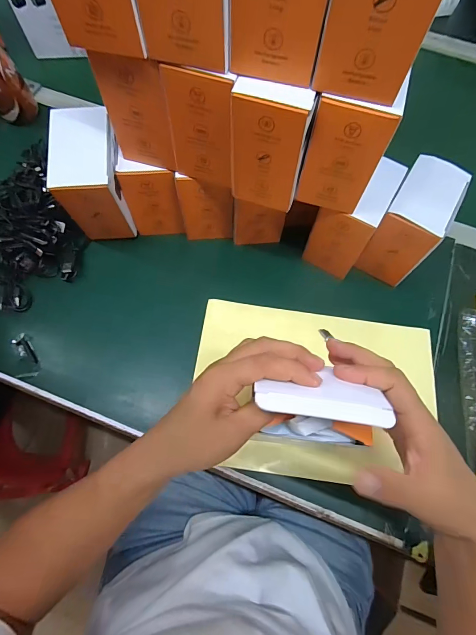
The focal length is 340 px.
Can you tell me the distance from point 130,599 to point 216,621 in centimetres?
14.2

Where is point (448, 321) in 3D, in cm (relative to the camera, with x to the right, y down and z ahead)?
(27.0, 0.5, 42.8)

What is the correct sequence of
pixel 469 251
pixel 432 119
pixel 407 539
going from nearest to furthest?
pixel 407 539 < pixel 469 251 < pixel 432 119

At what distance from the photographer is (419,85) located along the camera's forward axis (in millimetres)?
865

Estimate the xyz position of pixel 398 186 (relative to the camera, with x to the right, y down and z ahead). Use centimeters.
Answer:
(17.7, -14.4, 37.0)

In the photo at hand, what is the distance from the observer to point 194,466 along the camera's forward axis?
0.820 ft

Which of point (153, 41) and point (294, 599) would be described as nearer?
point (153, 41)

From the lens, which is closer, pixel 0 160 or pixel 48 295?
pixel 48 295

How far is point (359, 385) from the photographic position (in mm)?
256

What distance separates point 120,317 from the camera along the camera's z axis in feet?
1.441

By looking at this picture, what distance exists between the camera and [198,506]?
0.484 m

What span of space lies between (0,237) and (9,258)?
29mm

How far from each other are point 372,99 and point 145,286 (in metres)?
0.329

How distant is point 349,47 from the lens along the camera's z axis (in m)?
0.225

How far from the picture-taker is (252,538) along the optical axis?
1.310 ft

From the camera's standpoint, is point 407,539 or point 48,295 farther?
point 48,295

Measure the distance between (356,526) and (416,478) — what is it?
142 mm

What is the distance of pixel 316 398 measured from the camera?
0.238 meters

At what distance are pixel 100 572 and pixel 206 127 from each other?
0.542m

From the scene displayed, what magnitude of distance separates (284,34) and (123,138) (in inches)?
7.30

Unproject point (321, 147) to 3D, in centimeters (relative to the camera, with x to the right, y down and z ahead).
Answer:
(7.2, -14.6, 29.0)

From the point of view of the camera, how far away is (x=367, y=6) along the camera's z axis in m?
0.202

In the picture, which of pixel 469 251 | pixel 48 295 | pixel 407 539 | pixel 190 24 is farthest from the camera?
pixel 469 251
